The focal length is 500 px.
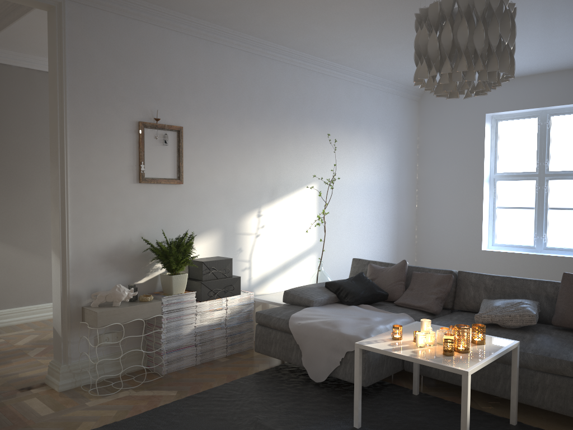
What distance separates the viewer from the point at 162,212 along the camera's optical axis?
3.97m

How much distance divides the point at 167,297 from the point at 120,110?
1.43m

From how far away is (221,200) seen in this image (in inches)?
173

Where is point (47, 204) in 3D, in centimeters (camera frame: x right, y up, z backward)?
(-259, 20, -538)

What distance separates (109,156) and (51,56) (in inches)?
30.0

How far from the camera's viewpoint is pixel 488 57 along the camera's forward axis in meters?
1.79

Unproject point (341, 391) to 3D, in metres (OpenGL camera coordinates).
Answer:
(0.38, -1.17, -3.43)

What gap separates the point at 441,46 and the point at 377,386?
99.6 inches

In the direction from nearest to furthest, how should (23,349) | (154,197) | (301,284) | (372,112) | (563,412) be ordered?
(563,412)
(154,197)
(23,349)
(301,284)
(372,112)

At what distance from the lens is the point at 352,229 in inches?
230

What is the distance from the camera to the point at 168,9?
3.83m

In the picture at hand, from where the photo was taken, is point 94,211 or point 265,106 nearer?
point 94,211

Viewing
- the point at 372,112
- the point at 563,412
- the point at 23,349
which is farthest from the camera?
the point at 372,112

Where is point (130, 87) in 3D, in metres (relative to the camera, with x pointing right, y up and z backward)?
(-1.17, 1.02, -3.73)

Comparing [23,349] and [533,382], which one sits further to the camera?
[23,349]

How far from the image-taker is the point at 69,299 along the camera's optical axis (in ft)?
11.3

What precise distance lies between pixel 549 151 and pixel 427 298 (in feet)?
10.1

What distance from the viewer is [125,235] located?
3748mm

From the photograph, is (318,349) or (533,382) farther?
(318,349)

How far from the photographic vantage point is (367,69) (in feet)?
18.4

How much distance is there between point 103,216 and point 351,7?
2.43 m

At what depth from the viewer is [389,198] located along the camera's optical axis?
640cm

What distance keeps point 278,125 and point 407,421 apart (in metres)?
2.98
